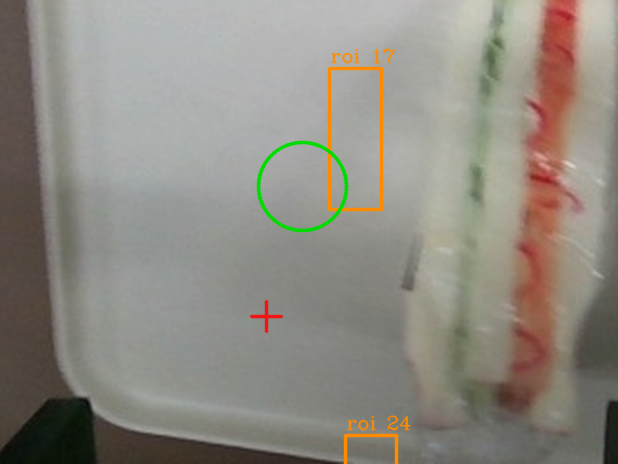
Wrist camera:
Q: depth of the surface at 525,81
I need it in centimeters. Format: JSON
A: {"value_cm": 24.7}
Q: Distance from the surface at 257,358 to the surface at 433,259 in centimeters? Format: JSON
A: {"value_cm": 14.2}
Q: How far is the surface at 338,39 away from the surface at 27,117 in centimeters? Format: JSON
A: {"value_cm": 12.9}
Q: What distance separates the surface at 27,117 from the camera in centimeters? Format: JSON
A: {"value_cm": 34.6}
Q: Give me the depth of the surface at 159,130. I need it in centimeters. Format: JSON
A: {"value_cm": 33.0}
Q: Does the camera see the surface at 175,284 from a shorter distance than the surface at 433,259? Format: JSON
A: {"value": false}
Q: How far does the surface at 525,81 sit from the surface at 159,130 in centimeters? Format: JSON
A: {"value_cm": 14.5}
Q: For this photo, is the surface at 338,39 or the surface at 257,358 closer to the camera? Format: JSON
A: {"value": "surface at 338,39"}
